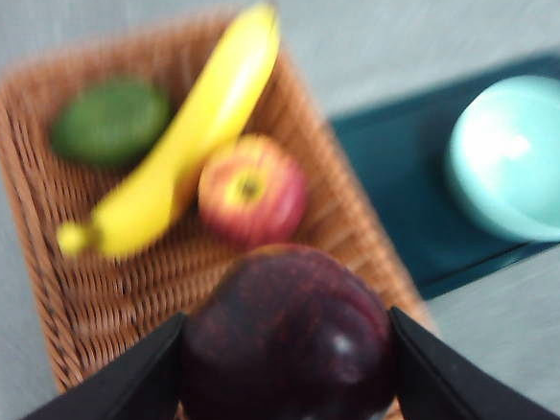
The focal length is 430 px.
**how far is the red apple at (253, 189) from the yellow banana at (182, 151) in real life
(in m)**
0.061

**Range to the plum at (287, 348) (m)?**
0.095

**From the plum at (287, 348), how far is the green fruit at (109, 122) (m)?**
0.241

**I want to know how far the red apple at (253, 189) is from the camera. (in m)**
0.263

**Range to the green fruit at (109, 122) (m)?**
0.289

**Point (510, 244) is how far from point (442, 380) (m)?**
0.299

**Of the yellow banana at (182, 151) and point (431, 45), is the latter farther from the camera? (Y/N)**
Y.

